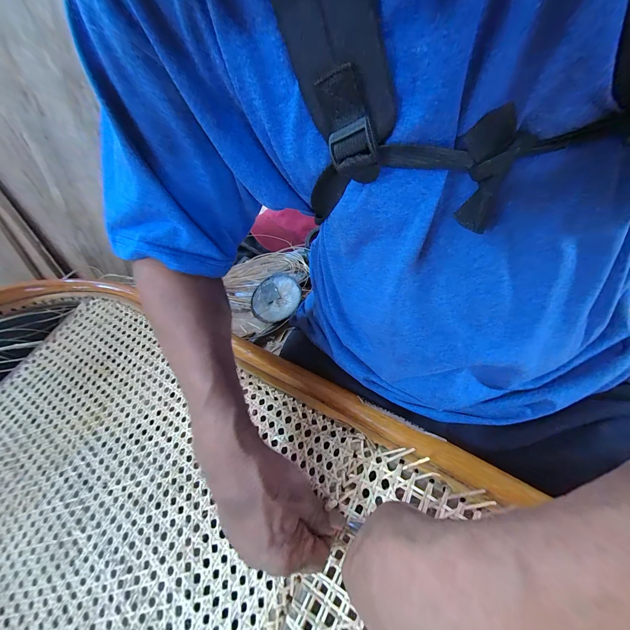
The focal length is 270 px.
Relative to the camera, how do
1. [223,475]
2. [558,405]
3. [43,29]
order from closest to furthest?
[223,475], [558,405], [43,29]

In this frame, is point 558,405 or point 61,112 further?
point 61,112

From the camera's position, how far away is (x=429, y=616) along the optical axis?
3.94 inches

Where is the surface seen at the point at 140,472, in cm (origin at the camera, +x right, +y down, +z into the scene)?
(-20.0, 18.0, 30.4)

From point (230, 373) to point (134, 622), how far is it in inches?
9.68

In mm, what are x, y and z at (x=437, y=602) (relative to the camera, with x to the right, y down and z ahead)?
(46, 108, 100)

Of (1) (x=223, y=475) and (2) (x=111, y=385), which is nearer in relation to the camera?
(1) (x=223, y=475)

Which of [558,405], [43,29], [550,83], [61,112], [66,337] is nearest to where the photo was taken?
[550,83]

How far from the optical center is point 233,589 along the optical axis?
23.3 cm

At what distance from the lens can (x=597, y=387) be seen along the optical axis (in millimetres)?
230

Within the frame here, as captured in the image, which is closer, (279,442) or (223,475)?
(223,475)

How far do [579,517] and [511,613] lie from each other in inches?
1.53

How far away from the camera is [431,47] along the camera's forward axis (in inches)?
4.73

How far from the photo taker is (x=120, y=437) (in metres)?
0.331

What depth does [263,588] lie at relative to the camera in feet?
0.747

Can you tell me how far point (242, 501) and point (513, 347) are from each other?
0.221m

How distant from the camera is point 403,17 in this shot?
0.120m

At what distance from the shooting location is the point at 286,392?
305 millimetres

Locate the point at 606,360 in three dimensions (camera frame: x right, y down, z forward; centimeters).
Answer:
(26.3, 4.1, 24.0)

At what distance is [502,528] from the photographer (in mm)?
101

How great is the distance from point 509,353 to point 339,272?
5.88 inches

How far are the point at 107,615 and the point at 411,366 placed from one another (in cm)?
36.5

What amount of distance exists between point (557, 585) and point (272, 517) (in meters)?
0.150
